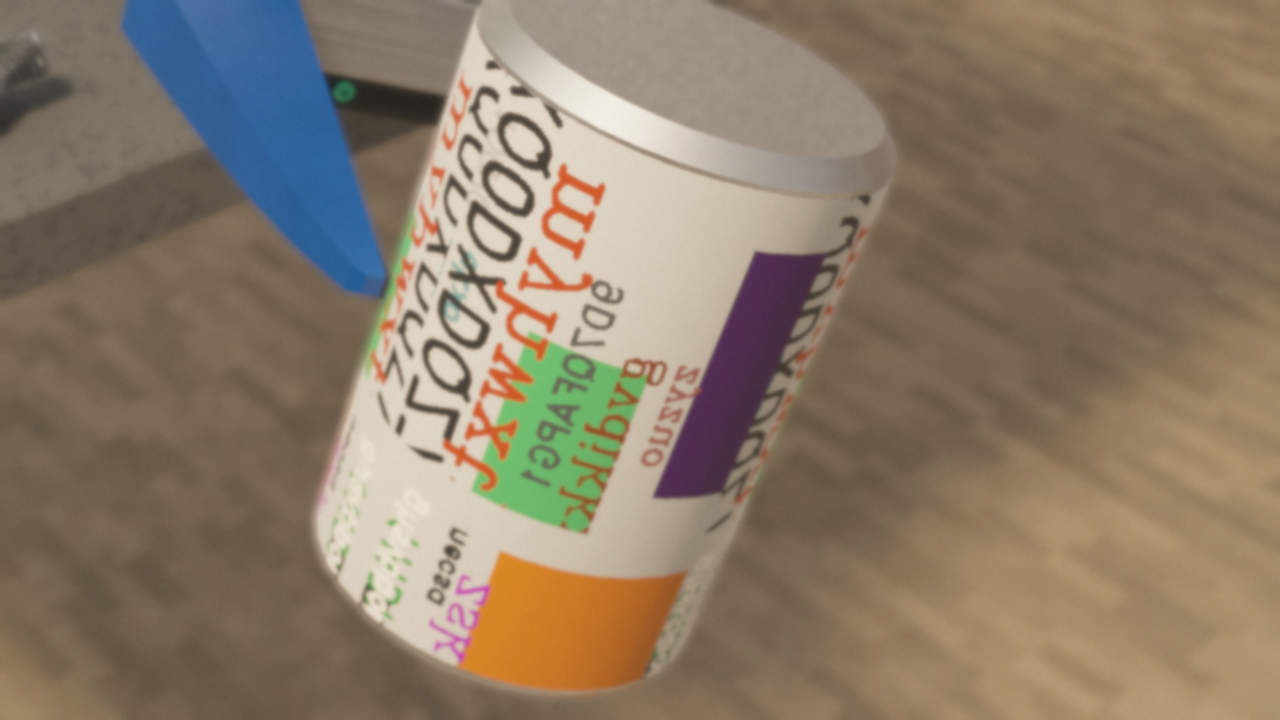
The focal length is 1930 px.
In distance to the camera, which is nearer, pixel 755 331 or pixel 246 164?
pixel 755 331

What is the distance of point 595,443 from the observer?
1.020 ft

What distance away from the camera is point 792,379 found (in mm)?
325

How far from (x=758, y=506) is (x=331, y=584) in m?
0.383

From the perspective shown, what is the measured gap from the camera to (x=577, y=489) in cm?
31.5

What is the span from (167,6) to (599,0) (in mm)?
110

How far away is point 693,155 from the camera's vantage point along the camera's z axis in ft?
0.947

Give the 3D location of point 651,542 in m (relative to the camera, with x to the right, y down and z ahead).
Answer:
(0.002, 0.031, 0.325)

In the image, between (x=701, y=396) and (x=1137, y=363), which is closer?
(x=701, y=396)

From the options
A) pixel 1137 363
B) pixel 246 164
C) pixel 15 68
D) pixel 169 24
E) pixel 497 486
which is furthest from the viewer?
pixel 1137 363

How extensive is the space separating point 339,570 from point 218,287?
1702 millimetres

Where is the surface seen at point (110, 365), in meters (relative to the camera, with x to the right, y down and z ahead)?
(-0.518, 0.005, 1.890)

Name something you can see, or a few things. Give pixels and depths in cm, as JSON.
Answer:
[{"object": "can", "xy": [595, 335], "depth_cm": 30.2}]

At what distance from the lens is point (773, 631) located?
5.258 ft

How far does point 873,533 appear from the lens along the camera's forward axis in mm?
1700

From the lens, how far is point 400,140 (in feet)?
7.336

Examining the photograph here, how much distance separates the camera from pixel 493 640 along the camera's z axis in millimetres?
330

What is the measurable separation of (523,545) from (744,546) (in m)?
1.376
